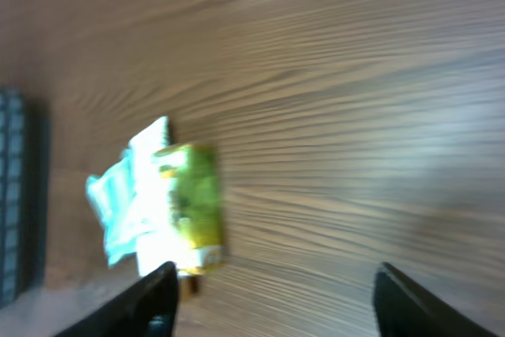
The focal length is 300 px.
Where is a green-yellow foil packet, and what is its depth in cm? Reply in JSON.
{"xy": [185, 163], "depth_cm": 30.4}
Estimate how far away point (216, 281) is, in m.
0.338
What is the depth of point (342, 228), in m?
0.270
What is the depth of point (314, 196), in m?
0.283
